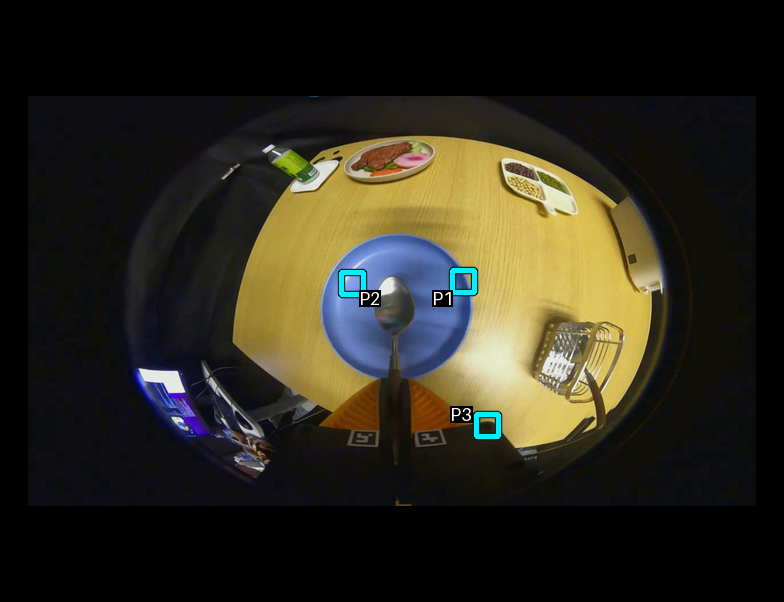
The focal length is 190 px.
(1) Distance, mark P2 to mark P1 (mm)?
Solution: 157mm.
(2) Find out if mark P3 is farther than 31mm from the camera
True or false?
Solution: True.
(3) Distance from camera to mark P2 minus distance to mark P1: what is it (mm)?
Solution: 54mm.
